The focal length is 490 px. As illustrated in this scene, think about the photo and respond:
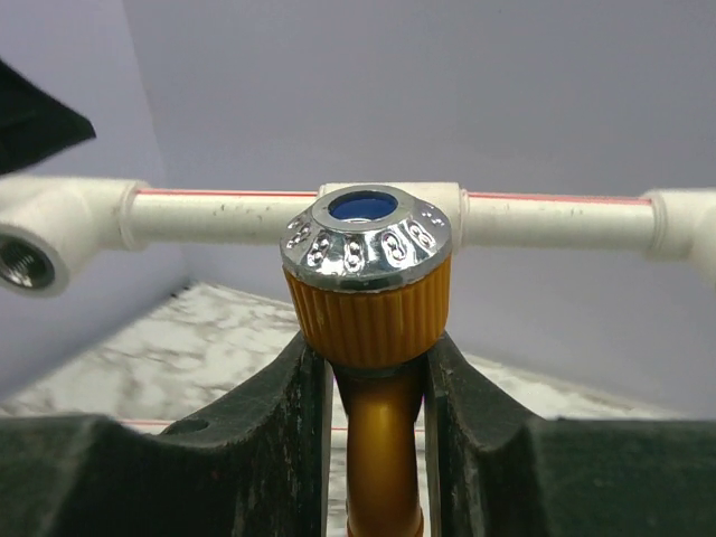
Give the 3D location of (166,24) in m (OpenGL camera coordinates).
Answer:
(-0.284, 0.364, -0.743)

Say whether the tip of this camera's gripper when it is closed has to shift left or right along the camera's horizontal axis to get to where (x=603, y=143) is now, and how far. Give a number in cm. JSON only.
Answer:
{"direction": "right", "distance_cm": 26.2}

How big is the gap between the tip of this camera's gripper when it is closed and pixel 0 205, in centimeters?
17.9

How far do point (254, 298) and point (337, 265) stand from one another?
826mm

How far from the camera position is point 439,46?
0.557 m

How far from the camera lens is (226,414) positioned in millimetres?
82

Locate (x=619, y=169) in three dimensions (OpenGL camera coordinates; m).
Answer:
(0.289, 0.109, -0.513)

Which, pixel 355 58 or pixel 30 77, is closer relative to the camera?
pixel 355 58

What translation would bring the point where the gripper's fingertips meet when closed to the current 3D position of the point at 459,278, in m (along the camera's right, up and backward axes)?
(0.138, 0.006, -0.532)

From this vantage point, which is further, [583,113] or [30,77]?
[30,77]

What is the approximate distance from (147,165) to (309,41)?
1.244 feet

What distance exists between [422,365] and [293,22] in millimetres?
633

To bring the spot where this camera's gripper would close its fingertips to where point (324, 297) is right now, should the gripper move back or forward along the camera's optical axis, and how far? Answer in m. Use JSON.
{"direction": "back", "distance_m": 0.050}

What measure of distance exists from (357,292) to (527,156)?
0.522 meters

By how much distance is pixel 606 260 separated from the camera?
0.563 meters

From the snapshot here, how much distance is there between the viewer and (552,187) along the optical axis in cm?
55.7

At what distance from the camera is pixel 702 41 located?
0.432 metres

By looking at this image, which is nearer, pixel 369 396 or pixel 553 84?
pixel 369 396

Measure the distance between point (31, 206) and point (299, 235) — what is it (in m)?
0.157

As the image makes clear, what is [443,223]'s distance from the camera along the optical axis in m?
0.105

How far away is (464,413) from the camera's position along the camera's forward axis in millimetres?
78

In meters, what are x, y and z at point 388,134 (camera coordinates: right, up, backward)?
(0.041, 0.175, -0.637)

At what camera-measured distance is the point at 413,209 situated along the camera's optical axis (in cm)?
10.4

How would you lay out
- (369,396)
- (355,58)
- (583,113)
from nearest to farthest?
(369,396) < (583,113) < (355,58)

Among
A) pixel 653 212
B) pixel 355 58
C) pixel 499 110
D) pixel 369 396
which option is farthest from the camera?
pixel 355 58

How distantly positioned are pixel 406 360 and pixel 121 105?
0.820m

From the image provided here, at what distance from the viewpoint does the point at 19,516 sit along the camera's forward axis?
32 mm
